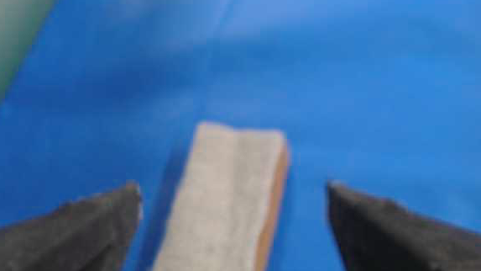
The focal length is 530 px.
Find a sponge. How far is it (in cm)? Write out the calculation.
Location: (221, 215)
Edge pixels: (172, 202), (276, 226)
Size in the image = √((276 − 172)² + (226 − 202)²) = 107 px
Physical size ≈ 6.2 cm
Depth = focal length × physical size / size in the image = 530 × 6.2 / 107 = 30.7 cm
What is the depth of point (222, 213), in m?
0.28
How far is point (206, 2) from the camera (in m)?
0.43
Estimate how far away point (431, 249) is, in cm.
10.2
